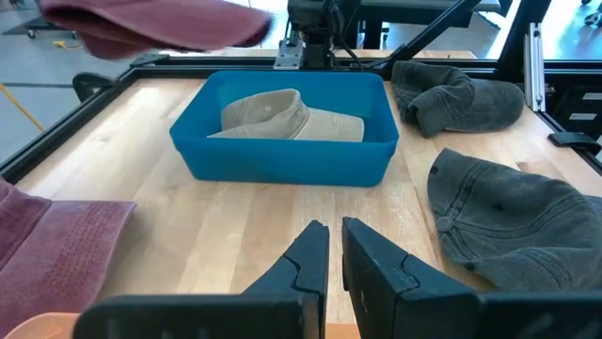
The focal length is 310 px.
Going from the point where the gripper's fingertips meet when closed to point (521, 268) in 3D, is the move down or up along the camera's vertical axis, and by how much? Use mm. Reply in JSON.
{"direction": "down", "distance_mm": 50}

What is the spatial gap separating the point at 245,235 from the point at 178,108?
0.306 m

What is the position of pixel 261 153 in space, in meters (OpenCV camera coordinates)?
(-0.046, -0.020, 0.329)

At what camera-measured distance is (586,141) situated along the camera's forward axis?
1.343 feet

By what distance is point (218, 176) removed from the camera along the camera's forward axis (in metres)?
0.362

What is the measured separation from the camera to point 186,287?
0.872 ft

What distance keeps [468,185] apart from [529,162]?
14.5cm

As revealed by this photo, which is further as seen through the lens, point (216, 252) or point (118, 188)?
point (118, 188)

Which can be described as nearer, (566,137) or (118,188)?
(118,188)

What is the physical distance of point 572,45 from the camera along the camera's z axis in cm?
292.4

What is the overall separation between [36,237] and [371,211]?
0.306 m

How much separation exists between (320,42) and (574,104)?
0.503m

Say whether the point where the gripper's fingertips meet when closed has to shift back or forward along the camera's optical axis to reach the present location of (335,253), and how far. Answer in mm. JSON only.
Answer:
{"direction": "forward", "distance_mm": 180}

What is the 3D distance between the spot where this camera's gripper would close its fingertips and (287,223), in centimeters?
21.4

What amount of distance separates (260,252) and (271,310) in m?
0.267

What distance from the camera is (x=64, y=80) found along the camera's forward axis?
264.3 centimetres

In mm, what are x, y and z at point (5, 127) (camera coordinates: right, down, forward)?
(-2032, -307, 2057)

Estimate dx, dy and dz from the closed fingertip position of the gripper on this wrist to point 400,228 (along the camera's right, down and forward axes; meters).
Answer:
(0.089, 0.038, 0.203)

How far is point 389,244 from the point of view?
3.19 inches

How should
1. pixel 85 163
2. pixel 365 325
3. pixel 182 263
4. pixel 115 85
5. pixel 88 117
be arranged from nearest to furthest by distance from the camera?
pixel 365 325
pixel 182 263
pixel 85 163
pixel 88 117
pixel 115 85

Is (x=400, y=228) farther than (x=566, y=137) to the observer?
No

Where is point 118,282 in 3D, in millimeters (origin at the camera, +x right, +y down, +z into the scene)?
(-166, 98, 270)

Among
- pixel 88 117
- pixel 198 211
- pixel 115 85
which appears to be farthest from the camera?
pixel 115 85

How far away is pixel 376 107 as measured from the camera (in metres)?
0.433

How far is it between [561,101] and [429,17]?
39.5cm

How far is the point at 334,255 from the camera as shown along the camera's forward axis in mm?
289

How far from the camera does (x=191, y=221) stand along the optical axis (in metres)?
0.323
